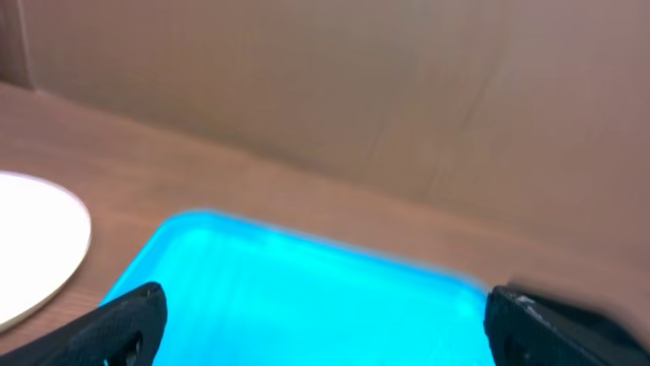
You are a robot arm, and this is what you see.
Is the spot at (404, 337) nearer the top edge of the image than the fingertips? No.
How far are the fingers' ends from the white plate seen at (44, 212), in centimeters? About 34.2 centimeters.
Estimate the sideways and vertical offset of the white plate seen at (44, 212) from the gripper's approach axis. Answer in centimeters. 26.8 centimeters to the left and 8.9 centimeters down.
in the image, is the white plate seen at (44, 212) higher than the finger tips Yes.
